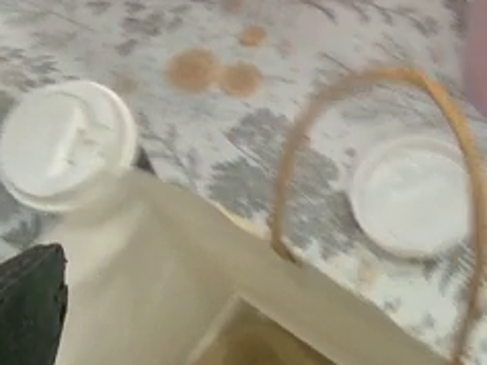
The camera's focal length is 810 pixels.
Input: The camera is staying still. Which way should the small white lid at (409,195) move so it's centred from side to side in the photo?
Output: Left
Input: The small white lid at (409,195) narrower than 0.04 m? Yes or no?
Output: No
